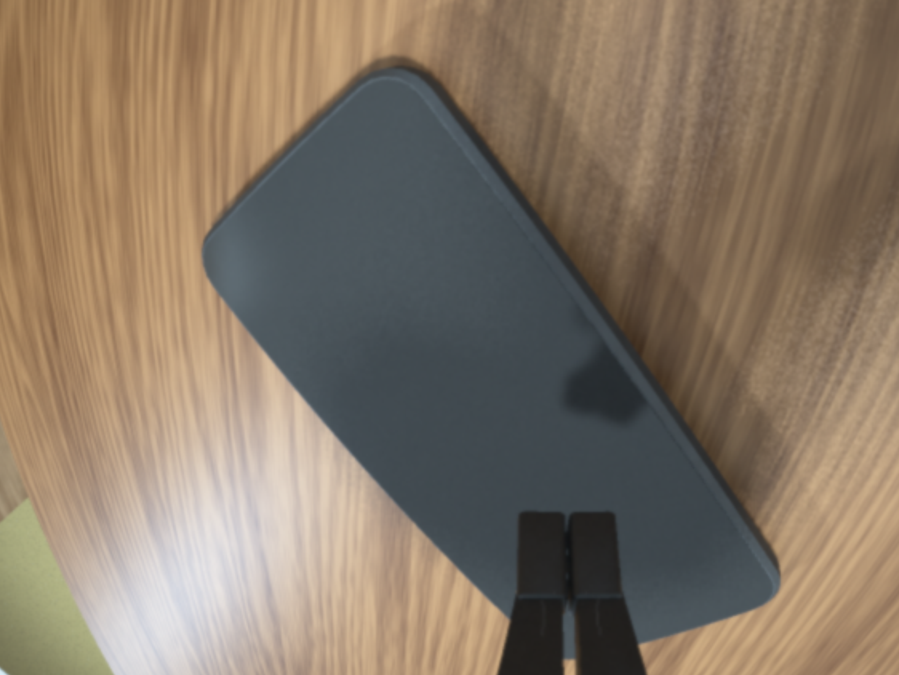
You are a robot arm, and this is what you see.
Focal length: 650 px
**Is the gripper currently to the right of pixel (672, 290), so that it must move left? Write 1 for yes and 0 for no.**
0

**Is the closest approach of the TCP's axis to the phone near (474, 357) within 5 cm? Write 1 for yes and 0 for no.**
1

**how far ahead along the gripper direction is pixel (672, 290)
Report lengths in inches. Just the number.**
1.3

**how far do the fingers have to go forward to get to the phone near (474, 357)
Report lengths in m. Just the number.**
0.030

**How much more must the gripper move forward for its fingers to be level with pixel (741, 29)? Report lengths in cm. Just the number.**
4.3

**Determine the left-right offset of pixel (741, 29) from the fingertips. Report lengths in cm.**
right 2.8

